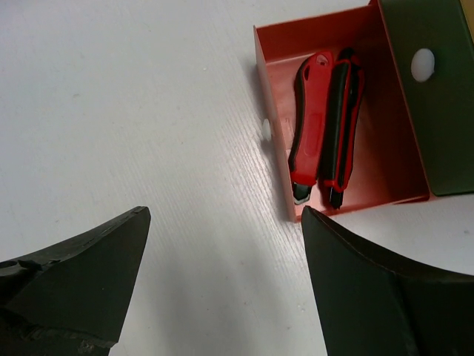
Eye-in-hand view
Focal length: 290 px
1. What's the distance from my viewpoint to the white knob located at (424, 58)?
19.7 centimetres
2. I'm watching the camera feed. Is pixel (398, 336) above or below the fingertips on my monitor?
below
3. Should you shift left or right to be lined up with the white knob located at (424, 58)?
right
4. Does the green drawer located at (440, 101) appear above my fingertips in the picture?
yes
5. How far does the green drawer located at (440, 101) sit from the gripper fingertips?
16.8 centimetres
